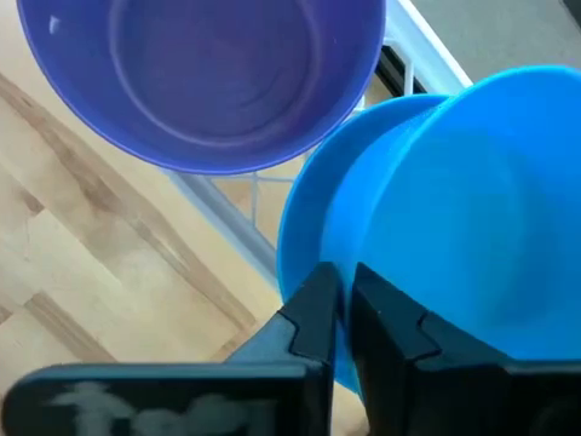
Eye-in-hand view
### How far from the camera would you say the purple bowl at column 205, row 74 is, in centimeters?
17.6 centimeters

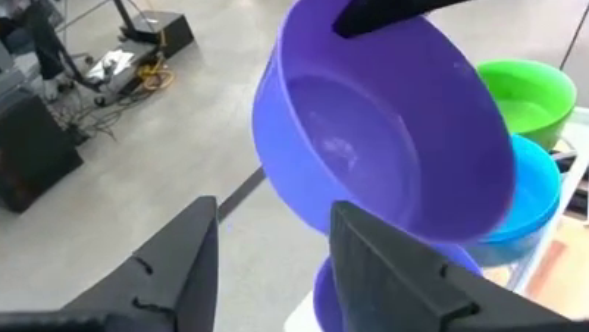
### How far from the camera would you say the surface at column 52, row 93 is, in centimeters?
311.8 centimeters

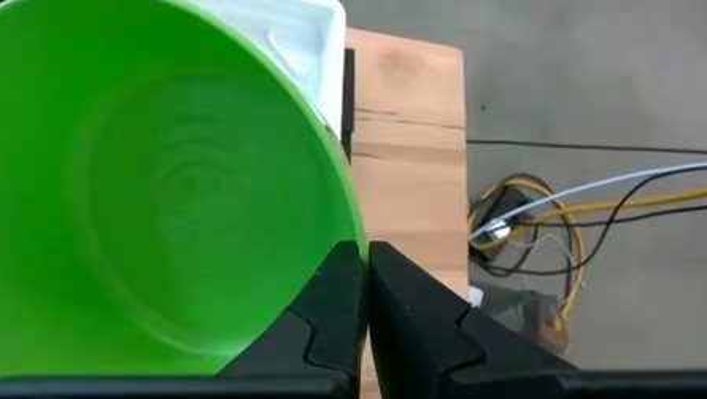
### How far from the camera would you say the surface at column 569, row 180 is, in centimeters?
162.1 centimeters

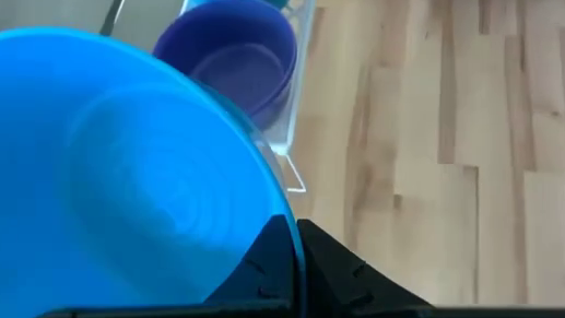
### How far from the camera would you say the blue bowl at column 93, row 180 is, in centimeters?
13.9 centimeters

